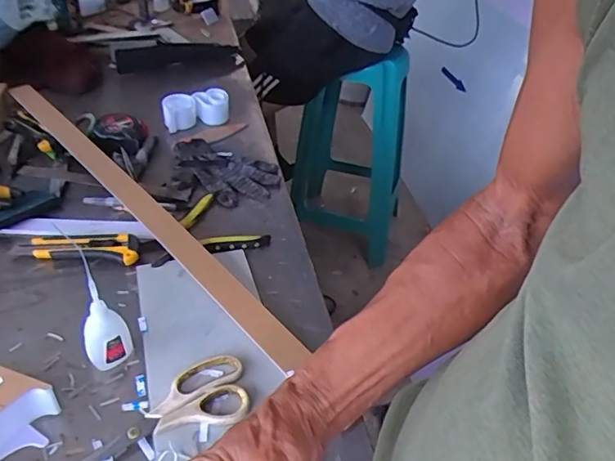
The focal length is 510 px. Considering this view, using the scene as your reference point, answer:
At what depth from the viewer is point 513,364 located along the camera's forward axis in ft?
0.865

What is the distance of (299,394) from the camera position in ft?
1.116

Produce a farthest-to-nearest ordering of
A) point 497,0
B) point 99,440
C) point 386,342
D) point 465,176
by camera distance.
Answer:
point 465,176 > point 497,0 > point 99,440 > point 386,342

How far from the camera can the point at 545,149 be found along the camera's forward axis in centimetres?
31.4

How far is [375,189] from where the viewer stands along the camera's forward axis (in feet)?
5.767

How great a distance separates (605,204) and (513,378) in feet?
0.321

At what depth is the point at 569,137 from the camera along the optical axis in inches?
11.59

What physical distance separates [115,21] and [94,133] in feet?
1.798

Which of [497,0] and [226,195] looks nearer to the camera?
[226,195]

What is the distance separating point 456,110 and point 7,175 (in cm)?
166.2

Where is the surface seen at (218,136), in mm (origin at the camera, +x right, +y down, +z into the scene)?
(-162, -172, 939)

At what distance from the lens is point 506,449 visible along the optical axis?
242mm

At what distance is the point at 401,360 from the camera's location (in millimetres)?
370

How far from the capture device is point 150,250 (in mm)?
674

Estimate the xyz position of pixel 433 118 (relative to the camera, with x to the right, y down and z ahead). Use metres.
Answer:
(0.477, -0.428, 1.957)

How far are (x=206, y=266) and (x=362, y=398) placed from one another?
0.343m

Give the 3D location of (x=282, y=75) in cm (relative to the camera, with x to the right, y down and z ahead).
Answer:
(-6.7, -41.8, 138.9)

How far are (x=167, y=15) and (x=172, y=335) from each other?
3.547 ft

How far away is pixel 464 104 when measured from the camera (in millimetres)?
2036

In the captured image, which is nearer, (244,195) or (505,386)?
(505,386)

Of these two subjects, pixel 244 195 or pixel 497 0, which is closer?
pixel 244 195

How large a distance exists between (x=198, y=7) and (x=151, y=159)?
0.787 meters

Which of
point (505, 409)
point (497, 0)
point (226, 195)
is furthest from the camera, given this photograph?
point (497, 0)
